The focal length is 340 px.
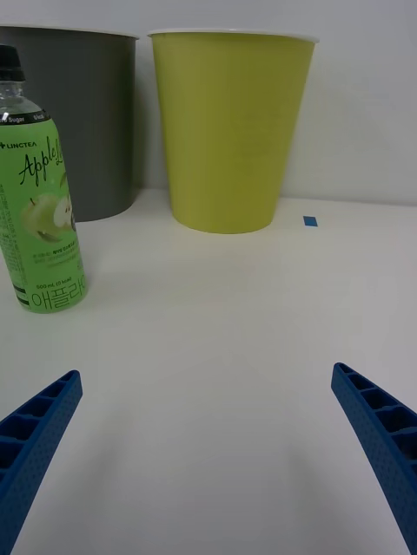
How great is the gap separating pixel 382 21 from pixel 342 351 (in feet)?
1.546

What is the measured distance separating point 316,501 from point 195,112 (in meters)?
0.380

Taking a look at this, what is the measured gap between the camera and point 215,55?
34.5 centimetres

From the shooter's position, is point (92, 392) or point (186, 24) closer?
point (92, 392)

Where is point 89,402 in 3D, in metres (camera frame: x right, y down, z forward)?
(-0.081, 0.087, 0.235)

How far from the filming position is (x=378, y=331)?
310 millimetres

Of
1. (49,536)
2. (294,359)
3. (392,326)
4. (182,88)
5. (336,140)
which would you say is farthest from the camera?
(336,140)

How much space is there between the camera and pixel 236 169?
0.420m

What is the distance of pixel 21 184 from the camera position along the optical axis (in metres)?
0.249

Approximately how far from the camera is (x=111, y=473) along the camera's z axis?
195mm

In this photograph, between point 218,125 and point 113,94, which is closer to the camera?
point 218,125

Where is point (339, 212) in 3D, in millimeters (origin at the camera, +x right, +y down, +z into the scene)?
(216, -107, 557)

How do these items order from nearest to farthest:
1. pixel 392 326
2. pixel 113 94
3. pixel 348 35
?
pixel 392 326 → pixel 113 94 → pixel 348 35

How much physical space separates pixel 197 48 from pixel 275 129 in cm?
12.4

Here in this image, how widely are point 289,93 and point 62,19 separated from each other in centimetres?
37.2

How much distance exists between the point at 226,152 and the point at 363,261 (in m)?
0.215

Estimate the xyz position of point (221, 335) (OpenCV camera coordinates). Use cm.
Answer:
(1.3, 5.0, 29.9)

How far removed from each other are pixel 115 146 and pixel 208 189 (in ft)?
0.485

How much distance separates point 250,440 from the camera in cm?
21.5

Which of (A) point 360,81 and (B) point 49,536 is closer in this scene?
(B) point 49,536

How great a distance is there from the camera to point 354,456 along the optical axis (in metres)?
0.209

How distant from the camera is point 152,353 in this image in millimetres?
277

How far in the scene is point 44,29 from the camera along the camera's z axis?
0.353 meters
